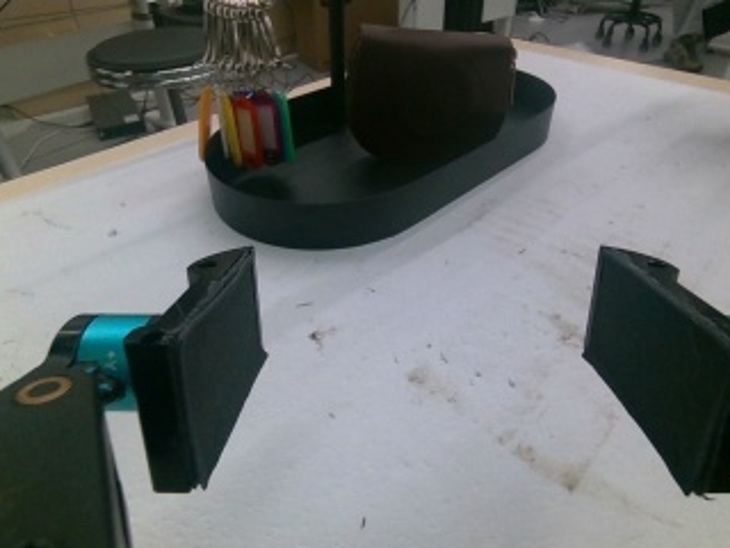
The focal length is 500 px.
Operator: 6.4 inches of clearance, enough for the brown zip pouch?
A. Yes
B. No
Robot: A. Yes
Operator: Quick check: how far is the black oval tray seen at x=279, y=208 from the brown zip pouch seen at x=430, y=76?
A. 13.3 inches
B. 5.3 inches
C. 8.4 inches
Robot: B. 5.3 inches
Operator: Which is closer: the brown zip pouch, the black oval tray?
A. the brown zip pouch
B. the black oval tray
Robot: B. the black oval tray
